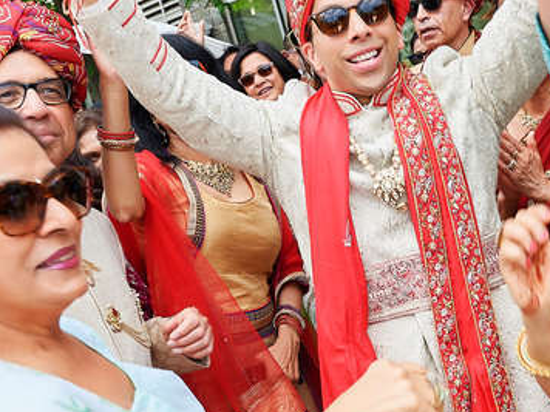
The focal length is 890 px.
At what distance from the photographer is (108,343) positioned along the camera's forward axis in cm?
224

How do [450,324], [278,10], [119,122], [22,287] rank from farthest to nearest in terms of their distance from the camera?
[278,10], [119,122], [450,324], [22,287]

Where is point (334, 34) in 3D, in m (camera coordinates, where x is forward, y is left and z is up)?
(2.31, -0.16, 0.44)

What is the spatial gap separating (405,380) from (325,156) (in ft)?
3.02

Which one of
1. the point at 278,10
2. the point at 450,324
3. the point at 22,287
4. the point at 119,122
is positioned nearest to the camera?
the point at 22,287

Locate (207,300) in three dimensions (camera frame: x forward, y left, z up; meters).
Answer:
(2.50, 0.18, -0.26)

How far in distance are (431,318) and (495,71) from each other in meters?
0.65

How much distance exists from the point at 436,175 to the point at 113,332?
0.90 metres

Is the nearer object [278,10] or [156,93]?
[156,93]

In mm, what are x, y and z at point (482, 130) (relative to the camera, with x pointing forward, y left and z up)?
(2327, -551, 201)

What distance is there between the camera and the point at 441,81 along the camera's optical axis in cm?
237

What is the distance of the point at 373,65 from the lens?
7.54ft

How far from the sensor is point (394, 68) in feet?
7.76

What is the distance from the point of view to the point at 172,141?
316 centimetres

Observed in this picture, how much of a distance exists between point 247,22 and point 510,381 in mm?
9283

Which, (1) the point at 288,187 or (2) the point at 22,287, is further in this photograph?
(1) the point at 288,187

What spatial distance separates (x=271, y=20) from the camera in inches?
425

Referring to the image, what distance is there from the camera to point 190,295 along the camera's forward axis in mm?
2529

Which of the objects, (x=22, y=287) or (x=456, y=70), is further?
(x=456, y=70)

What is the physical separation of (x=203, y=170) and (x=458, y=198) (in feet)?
3.67

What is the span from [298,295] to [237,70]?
1.18 m

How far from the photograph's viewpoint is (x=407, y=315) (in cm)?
224

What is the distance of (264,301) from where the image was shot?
3.10 metres
